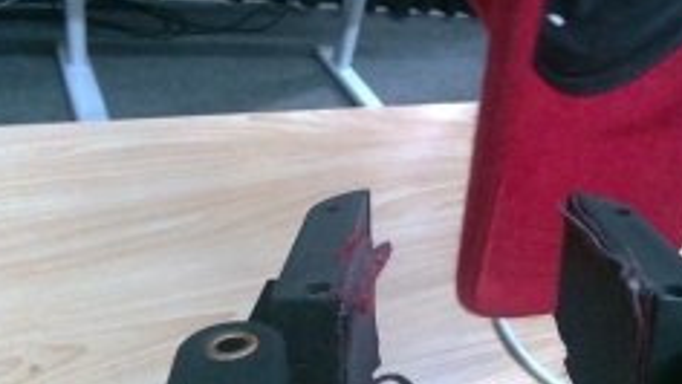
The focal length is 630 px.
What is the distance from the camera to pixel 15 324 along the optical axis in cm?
30.5

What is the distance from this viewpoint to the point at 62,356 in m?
0.30

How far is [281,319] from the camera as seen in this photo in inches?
2.98

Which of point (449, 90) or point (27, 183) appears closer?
point (27, 183)

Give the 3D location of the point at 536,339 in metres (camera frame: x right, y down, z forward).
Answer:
(0.117, 0.088, 0.361)

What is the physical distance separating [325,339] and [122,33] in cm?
200.2

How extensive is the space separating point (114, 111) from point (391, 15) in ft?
4.34

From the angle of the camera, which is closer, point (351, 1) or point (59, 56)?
point (59, 56)

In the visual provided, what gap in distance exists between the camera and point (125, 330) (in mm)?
314

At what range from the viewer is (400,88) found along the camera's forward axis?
6.644ft

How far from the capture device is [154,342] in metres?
0.31

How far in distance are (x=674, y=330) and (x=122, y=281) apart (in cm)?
31.0

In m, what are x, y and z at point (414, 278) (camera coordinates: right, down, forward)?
(0.046, 0.054, 0.386)

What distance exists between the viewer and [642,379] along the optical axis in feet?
0.24

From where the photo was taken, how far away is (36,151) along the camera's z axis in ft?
1.36

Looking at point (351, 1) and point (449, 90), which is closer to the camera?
point (351, 1)

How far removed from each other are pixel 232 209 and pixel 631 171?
0.26 metres
